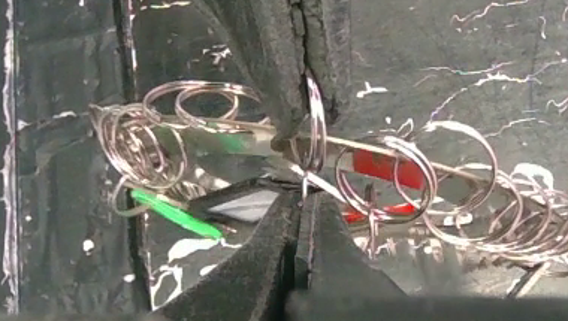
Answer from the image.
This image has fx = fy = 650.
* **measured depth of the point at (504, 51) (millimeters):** 346
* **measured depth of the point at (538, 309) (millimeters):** 33
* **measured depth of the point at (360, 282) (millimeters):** 88
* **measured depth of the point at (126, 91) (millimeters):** 380
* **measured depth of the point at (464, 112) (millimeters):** 342
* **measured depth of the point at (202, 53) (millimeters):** 375
